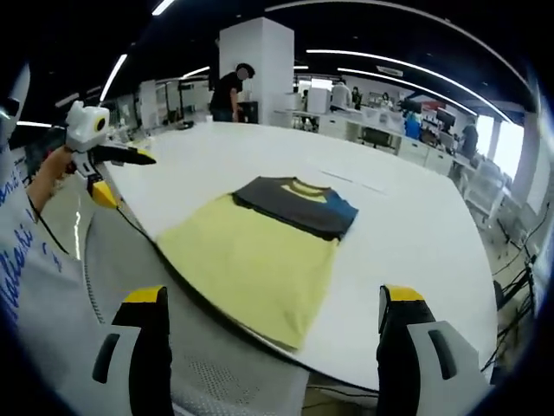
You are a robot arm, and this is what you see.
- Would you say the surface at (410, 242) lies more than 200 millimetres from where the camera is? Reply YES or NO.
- YES
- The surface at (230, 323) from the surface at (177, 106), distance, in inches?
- roughly 263.3 inches
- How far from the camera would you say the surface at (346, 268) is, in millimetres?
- roughly 321 millimetres
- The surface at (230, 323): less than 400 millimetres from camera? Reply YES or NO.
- YES
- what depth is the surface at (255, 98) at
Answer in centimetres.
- roughly 265.8 centimetres
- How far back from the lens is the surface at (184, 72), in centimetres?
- roughly 431.3 centimetres
